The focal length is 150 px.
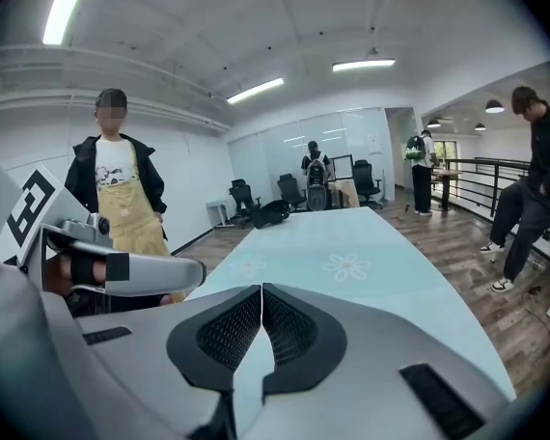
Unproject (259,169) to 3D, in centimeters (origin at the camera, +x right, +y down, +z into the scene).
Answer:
(-44.6, -144.2, 398.6)

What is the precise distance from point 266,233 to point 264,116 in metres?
3.89

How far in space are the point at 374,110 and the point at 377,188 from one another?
6.509ft

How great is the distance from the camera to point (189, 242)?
2.97m

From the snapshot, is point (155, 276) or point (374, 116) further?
point (374, 116)

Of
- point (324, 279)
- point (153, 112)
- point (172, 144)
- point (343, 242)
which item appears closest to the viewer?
point (324, 279)

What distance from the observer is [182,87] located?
2.07m

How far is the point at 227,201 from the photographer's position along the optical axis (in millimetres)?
3443

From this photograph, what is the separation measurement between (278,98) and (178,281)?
4.49 meters

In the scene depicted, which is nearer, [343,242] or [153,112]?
[343,242]

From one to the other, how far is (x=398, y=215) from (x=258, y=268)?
3.07 metres

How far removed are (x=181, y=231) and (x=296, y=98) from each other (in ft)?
13.98

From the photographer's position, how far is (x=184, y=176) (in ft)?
9.50

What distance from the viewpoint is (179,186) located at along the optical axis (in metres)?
2.79

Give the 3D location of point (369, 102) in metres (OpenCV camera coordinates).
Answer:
(2.348, -2.798, 2.625)

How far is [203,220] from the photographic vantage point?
11.042 ft

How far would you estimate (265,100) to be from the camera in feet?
10.74

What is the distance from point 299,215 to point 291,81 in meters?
4.02

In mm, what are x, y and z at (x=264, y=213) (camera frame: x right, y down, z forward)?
(-71, -43, 1016)

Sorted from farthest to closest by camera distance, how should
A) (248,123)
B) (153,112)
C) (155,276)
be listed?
(248,123) → (153,112) → (155,276)

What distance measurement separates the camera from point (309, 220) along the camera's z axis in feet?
3.10

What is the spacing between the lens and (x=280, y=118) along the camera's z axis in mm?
3363

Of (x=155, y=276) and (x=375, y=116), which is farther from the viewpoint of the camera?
(x=375, y=116)
